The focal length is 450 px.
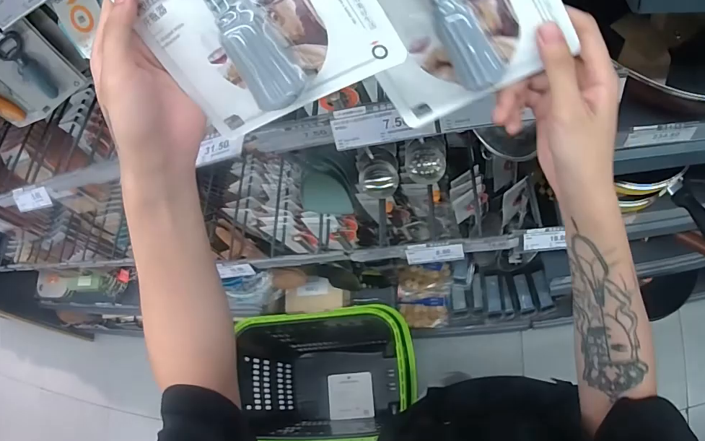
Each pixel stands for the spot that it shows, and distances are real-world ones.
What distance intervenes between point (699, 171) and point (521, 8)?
24.53 inches

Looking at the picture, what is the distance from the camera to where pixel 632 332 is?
12.44 inches

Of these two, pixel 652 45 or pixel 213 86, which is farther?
pixel 652 45

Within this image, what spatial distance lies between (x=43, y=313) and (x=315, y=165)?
1.86 metres

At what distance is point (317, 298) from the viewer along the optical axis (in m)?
1.48

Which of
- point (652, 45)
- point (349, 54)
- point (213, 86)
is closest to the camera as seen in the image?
point (349, 54)

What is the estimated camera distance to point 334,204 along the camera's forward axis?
0.85m

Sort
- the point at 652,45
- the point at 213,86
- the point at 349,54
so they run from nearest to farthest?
the point at 349,54, the point at 213,86, the point at 652,45

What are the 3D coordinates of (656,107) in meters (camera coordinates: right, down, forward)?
(0.369, -0.132, 0.435)

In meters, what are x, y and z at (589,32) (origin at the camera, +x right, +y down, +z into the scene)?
(0.167, -0.130, 0.262)

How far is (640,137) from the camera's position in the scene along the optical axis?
0.44m

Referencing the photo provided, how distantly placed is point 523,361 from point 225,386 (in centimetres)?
127.1

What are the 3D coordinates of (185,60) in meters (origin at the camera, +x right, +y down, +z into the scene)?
(-0.111, -0.104, 0.266)

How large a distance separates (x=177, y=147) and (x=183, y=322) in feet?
0.48

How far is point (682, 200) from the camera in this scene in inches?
22.38

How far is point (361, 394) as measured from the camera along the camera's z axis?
1470 millimetres

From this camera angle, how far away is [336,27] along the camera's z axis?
236 millimetres

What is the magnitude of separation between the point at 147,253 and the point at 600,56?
35.7cm

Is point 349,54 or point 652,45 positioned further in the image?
point 652,45

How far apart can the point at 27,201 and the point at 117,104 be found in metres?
0.53

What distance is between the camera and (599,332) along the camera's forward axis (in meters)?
0.34

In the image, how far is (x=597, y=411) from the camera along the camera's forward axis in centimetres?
34.6
